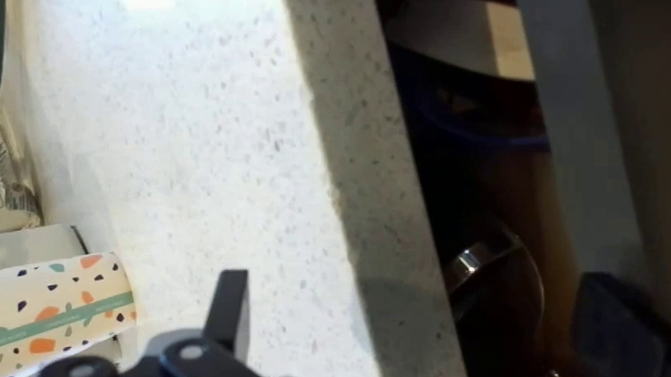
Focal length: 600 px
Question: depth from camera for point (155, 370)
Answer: 11.2 centimeters.

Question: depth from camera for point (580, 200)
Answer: 15.7 centimeters.

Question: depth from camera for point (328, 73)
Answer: 19.1 centimeters.

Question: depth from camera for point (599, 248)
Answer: 15.5 centimeters.

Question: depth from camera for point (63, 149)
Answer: 50.2 centimeters.

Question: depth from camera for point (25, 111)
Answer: 60.4 centimeters.

